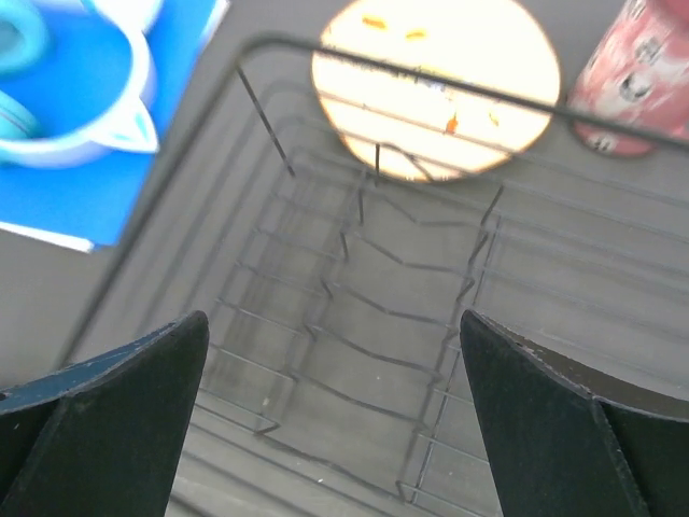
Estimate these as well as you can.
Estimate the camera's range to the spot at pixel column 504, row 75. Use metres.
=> Approximately 0.363 m.
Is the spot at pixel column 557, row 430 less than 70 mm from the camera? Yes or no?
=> no
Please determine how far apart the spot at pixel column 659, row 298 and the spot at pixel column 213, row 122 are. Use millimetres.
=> Best guess: 388 mm.
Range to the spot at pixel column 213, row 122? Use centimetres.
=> 37.9 cm or so.
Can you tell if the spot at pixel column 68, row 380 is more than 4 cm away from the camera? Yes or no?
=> yes
